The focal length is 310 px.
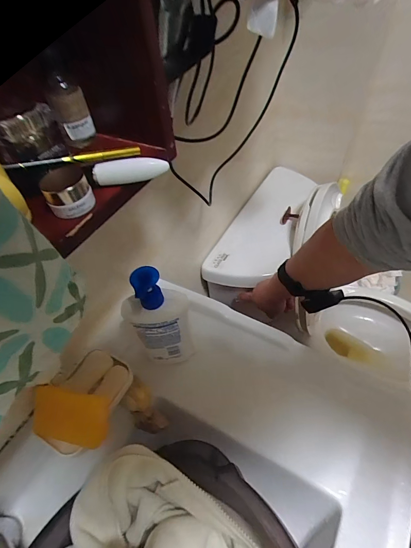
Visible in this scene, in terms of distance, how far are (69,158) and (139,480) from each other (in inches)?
13.98

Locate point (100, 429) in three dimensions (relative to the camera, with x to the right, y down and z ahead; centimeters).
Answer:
(-12.6, 18.7, 37.3)

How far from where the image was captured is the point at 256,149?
0.898m

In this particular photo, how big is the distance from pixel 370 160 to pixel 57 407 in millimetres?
1154

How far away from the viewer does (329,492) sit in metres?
0.386

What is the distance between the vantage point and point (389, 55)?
2.734 ft

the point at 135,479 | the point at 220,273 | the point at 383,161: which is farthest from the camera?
the point at 383,161

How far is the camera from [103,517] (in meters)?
0.380

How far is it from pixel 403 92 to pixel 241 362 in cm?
95.5

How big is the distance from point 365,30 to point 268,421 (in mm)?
911

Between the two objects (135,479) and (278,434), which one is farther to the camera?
(278,434)

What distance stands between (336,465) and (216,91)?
657mm

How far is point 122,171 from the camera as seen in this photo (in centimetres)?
26.6

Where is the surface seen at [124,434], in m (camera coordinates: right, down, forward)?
(-0.116, 0.231, 0.446)

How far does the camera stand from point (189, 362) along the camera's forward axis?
0.506 metres

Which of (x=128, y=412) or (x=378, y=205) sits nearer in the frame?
(x=378, y=205)

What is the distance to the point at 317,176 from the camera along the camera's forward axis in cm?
106.9

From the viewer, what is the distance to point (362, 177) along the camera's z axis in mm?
1120

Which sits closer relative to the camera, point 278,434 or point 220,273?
point 278,434

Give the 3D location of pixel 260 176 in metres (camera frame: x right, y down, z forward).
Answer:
(0.178, -0.318, 1.009)

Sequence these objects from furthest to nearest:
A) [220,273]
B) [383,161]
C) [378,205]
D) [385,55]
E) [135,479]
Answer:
[383,161], [385,55], [220,273], [135,479], [378,205]

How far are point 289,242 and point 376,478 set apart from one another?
1.772 feet

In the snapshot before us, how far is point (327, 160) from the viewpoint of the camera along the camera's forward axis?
3.353ft
